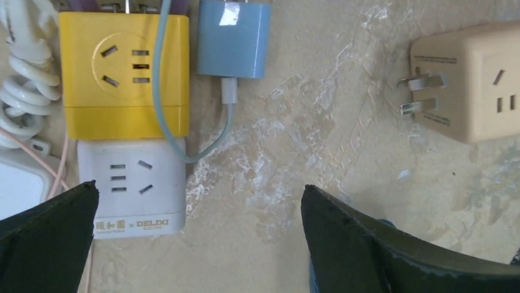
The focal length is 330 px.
<question>In relation to the yellow cube at [120, 75], is the blue charger at [233, 36] right or left in the image?</question>
<answer>Right</answer>
<question>In the image, is the white adapter at [132, 188] down or up with respect to the yellow cube at [120, 75]?</question>
<answer>Down</answer>
<question>Horizontally in the photo, is the path from the white adapter at [132, 188] to the blue charger at [233, 36] to the right or to the left?</question>
<answer>Right</answer>
<question>In image coordinates, must the white adapter at [132, 188] move up or down to reach the blue charger at [233, 36]?</question>
<answer>Up</answer>
<question>With a forward move of 2.8 in, do the fingertips end up beyond where they'd be level with the yellow cube at [120, 75]?</question>
<answer>Yep</answer>
